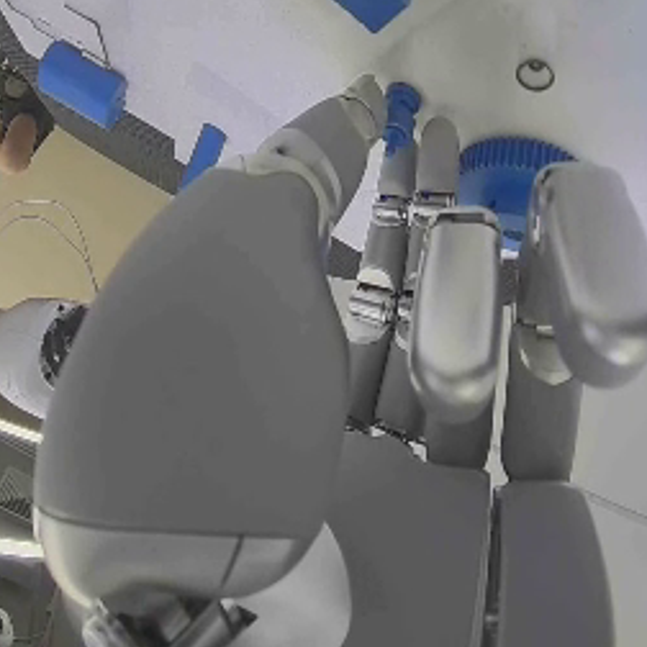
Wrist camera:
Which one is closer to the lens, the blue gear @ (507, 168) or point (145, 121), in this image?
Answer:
the blue gear @ (507, 168)
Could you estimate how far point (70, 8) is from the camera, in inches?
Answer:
3.7 in
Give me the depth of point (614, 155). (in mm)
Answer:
86 mm
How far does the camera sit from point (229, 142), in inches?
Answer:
7.3 in
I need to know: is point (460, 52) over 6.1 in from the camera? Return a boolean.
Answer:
false
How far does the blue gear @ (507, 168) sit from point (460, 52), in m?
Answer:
0.037 m
